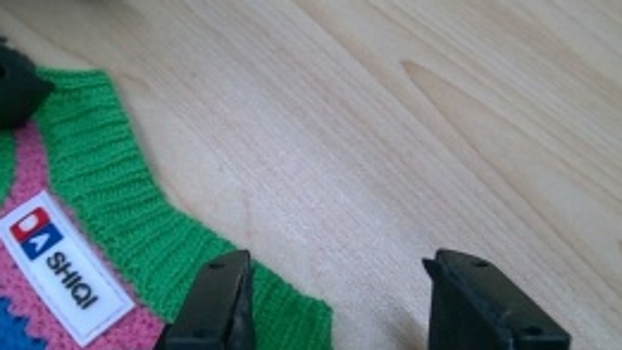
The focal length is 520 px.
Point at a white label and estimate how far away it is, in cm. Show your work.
Position in the image: (79, 291)
Endpoints: (34, 289), (88, 247)
Size in pixels = √((88 - 34)² + (289 - 247)²) = 68 px
Real size ≈ 1.5 cm
Depth = focal length · real size / size in pixels = 520 · 1.5 / 68 = 11.5 cm
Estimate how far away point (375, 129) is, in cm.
14.2
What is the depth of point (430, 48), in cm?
15.4
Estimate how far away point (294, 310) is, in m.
0.109
